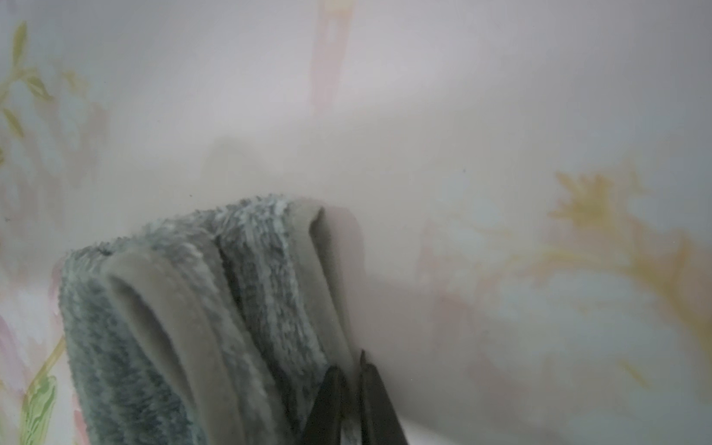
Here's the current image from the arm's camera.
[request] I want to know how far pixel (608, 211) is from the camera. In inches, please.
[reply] 2.5 in, roughly.
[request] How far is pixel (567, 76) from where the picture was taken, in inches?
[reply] The camera is 2.5 in from pixel (567, 76).
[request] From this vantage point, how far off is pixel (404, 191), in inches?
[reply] Around 3.2 in.
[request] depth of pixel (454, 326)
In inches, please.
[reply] I'd say 3.2 in.
